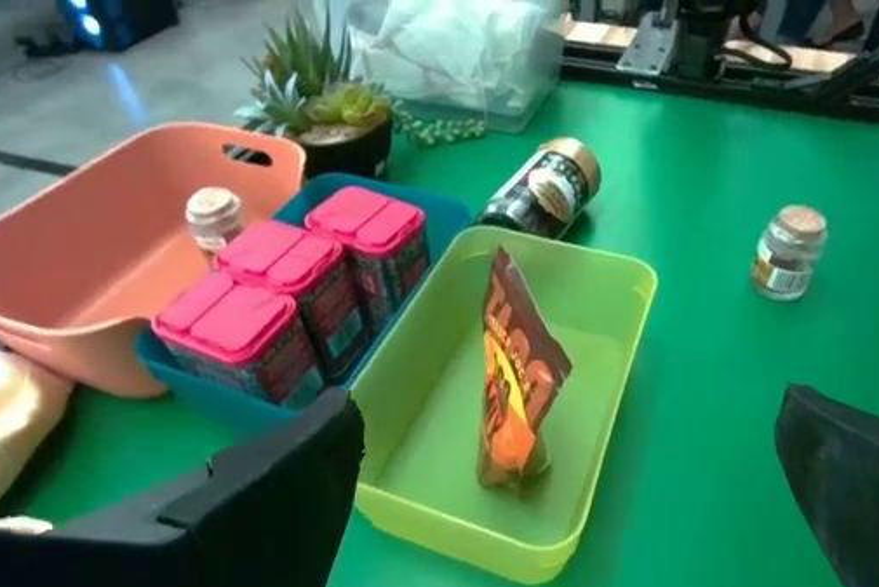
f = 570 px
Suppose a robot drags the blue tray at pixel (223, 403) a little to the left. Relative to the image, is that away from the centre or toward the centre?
away from the centre
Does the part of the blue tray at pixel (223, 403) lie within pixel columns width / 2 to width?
no
